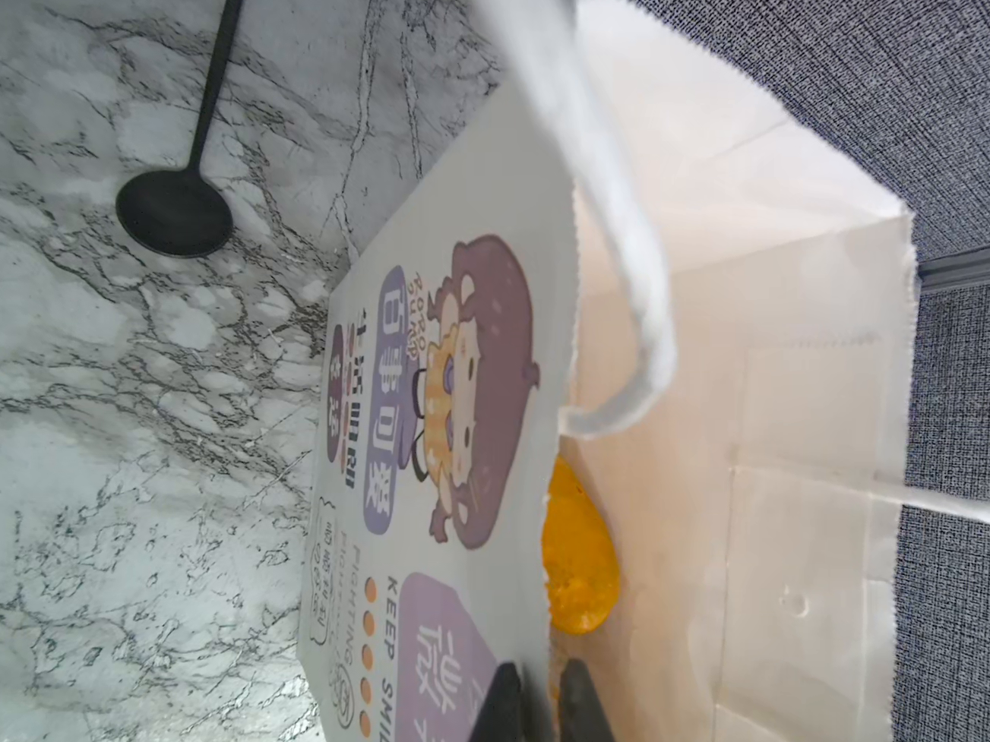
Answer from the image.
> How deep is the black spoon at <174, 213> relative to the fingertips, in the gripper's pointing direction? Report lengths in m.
0.218 m.
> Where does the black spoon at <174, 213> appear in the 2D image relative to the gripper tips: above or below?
Above.
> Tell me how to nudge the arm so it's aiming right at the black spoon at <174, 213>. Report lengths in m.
Left 0.184 m, then up 0.050 m.
